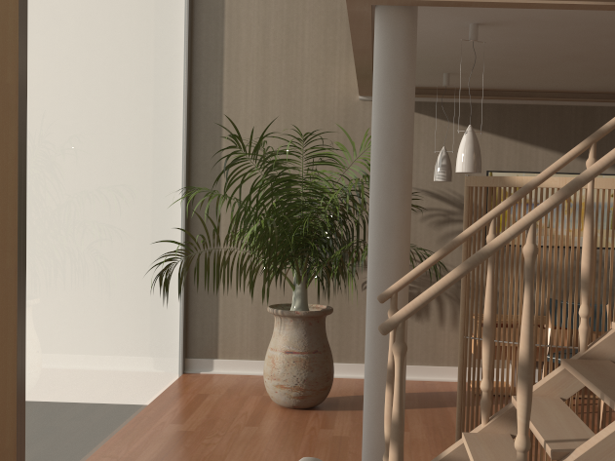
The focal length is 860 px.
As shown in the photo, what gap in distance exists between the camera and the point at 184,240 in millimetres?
7376

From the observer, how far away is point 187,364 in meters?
7.50

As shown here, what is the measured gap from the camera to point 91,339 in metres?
5.03

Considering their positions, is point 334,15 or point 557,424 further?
point 334,15

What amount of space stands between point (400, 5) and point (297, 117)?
3.46 meters

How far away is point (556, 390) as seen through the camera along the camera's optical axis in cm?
371

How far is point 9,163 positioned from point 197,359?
393 cm

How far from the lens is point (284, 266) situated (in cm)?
608

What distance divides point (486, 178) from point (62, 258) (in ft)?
7.24

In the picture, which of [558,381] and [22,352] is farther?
[22,352]

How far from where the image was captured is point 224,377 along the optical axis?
7.30 meters

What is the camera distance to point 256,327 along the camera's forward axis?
746 centimetres

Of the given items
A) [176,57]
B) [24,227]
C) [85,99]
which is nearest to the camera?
[24,227]

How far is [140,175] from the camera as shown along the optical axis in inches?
237

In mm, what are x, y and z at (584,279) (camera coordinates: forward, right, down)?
(3692, 1202, 211)

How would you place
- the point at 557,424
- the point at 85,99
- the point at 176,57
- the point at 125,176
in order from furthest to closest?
the point at 176,57
the point at 125,176
the point at 85,99
the point at 557,424

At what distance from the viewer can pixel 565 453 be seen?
286 centimetres

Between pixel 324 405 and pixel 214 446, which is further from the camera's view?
pixel 324 405

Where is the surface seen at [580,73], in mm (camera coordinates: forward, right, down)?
(6177, 1970, -1133)

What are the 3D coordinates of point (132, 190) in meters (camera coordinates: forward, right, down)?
(5.81, -1.16, -0.26)

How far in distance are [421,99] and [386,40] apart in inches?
131

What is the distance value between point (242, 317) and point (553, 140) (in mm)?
3041

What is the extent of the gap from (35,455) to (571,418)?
2.55 metres
